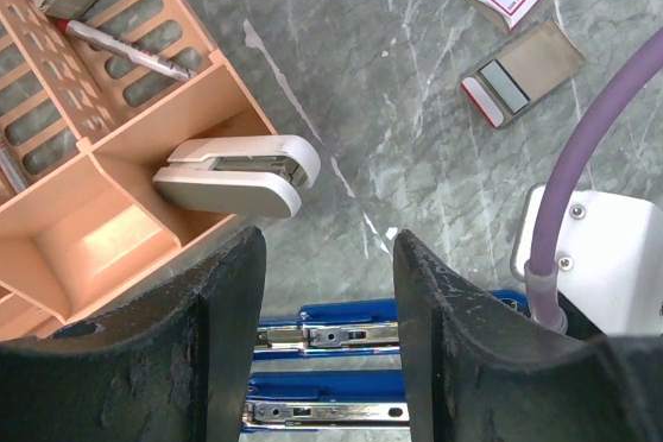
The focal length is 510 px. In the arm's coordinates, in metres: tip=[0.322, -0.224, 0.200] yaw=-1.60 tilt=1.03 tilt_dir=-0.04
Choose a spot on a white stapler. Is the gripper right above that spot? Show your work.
White stapler: at (240, 174)
Going straight down, the gripper lands at: (335, 243)
Offset right in the picture ~ -0.049 m
Offset up in the picture ~ 0.036 m
Picture right, in the arm's axes = (cos(yaw), sin(yaw)) = (cos(-1.60), sin(-1.60)) = (-0.029, -1.000)
Picture up, in the arm's axes = (-sin(yaw), cos(yaw)) = (1.000, -0.029)
Move = offset right * picture right + offset up * picture up = -0.049 * (-0.029, -1.000) + 0.036 * (1.000, -0.029) = (0.037, 0.048) m
New position = tip + move = (0.322, -0.224) + (0.037, 0.048) = (0.359, -0.176) m
Length of the move = sqrt(0.037**2 + 0.048**2) = 0.061 m
Lined up (within 0.02 m)? 0.061 >= 0.02, so no
